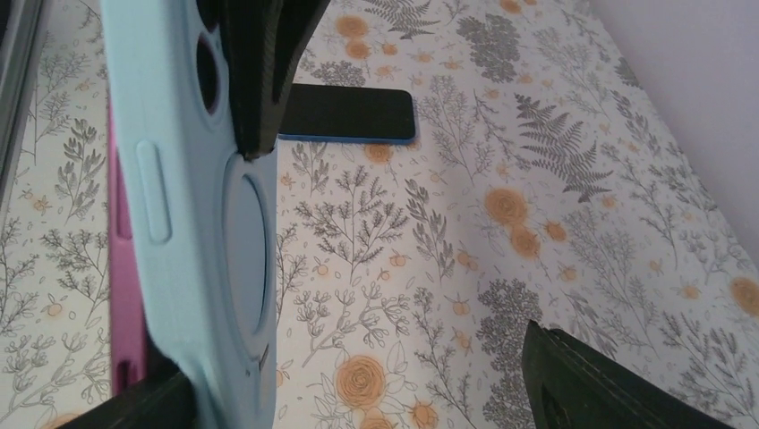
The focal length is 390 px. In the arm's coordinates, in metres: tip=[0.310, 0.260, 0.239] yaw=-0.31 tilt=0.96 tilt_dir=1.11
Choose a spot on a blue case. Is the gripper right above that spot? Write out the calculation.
Blue case: at (201, 194)
Where the gripper would land: (331, 401)
Gap right in the picture ≈ -0.042 m
Gap up in the picture ≈ 0.023 m
Picture right, in the arm's axes = (cos(yaw), sin(yaw)) = (cos(-0.31), sin(-0.31)) = (0.952, -0.305)
Picture up, in the arm's axes = (-sin(yaw), cos(yaw)) = (0.305, 0.952)
Move = gap right × picture right + gap up × picture up = -0.042 × (0.952, -0.305) + 0.023 × (0.305, 0.952) = (-0.033, 0.035) m
New position = tip + move = (0.310, 0.260) + (-0.033, 0.035) = (0.277, 0.295) m
Length of the move = √((-0.033)² + 0.035²) = 0.048 m
Lined up (within 0.02 m)? 0.048 ≥ 0.02, so no
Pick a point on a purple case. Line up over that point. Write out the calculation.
Purple case: at (127, 316)
Where the gripper would land: (331, 401)
Gap right in the picture ≈ -0.053 m
Gap up in the picture ≈ 0.002 m
Picture right, in the arm's axes = (cos(yaw), sin(yaw)) = (cos(-0.31), sin(-0.31)) = (0.952, -0.305)
Picture up, in the arm's axes = (-sin(yaw), cos(yaw)) = (0.305, 0.952)
Move = gap right × picture right + gap up × picture up = -0.053 × (0.952, -0.305) + 0.002 × (0.305, 0.952) = (-0.050, 0.018) m
New position = tip + move = (0.310, 0.260) + (-0.050, 0.018) = (0.260, 0.278) m
Length of the move = √((-0.050)² + 0.018²) = 0.053 m
Lined up before the move (within 0.02 m)? 0.053 ≥ 0.02, so no
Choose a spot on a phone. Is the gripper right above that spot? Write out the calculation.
Phone: at (333, 113)
Where the gripper would land: (331, 401)
Gap right in the picture ≈ -0.019 m
Gap up in the picture ≈ 0.271 m
Picture right, in the arm's axes = (cos(yaw), sin(yaw)) = (cos(-0.31), sin(-0.31)) = (0.952, -0.305)
Picture up, in the arm's axes = (-sin(yaw), cos(yaw)) = (0.305, 0.952)
Move = gap right × picture right + gap up × picture up = -0.019 × (0.952, -0.305) + 0.271 × (0.305, 0.952) = (0.065, 0.264) m
New position = tip + move = (0.310, 0.260) + (0.065, 0.264) = (0.375, 0.524) m
Length of the move = √(0.065² + 0.264²) = 0.272 m
Lined up (within 0.02 m)? 0.272 ≥ 0.02, so no
